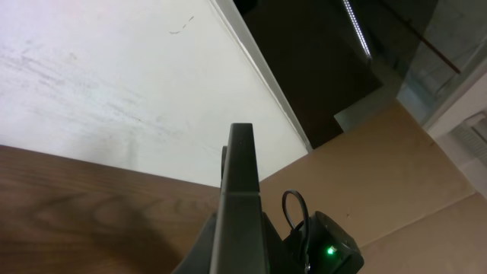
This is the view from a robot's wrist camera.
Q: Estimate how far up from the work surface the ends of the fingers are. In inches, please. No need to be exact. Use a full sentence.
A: The fingertips are 13in off the work surface.
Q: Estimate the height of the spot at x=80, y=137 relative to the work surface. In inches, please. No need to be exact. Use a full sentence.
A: The spot at x=80, y=137 is 2in above the work surface.
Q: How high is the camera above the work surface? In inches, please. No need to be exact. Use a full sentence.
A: The camera is 14in above the work surface.
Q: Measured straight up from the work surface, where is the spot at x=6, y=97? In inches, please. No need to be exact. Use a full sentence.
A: The spot at x=6, y=97 is 3in above the work surface.
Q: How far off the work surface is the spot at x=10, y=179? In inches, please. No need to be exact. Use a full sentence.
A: The spot at x=10, y=179 is 0in above the work surface.
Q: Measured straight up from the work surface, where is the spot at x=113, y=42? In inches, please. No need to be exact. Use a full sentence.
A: Relative to the work surface, the height of the spot at x=113, y=42 is 9in.
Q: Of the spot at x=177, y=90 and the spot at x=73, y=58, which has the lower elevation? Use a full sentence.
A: The one that's lower is the spot at x=73, y=58.
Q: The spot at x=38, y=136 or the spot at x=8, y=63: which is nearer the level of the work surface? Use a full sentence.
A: The one that's lower is the spot at x=38, y=136.
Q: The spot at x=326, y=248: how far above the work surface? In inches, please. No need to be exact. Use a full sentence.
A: Measured up from the work surface, the spot at x=326, y=248 is at 13in.
